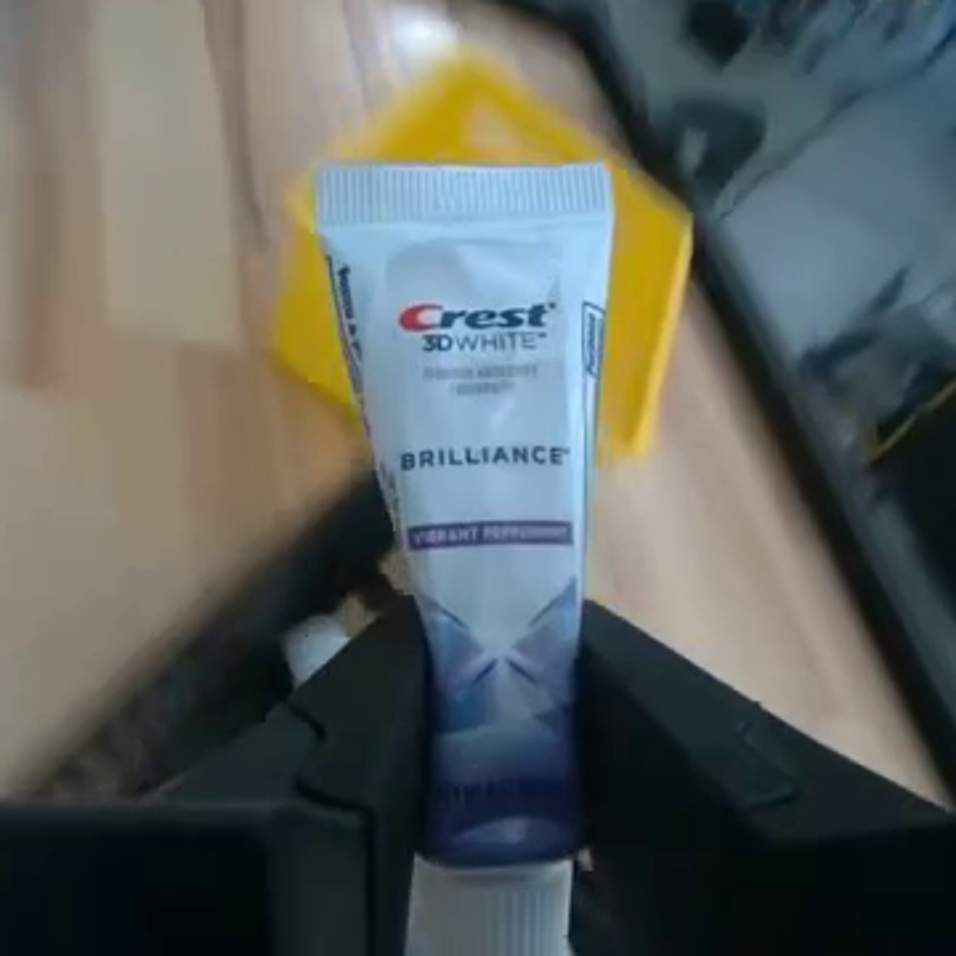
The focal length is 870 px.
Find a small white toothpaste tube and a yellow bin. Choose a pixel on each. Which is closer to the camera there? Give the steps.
Small white toothpaste tube: at (468, 248), depth ≈ 9.2 cm
Yellow bin: at (468, 118), depth ≈ 32.4 cm
Comparison: 9.2 < 32.4
Closer to the camera: small white toothpaste tube
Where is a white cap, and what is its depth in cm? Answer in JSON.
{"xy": [484, 912], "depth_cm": 9.2}
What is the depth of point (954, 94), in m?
3.388
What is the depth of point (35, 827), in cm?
3.4
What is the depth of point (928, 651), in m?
0.333
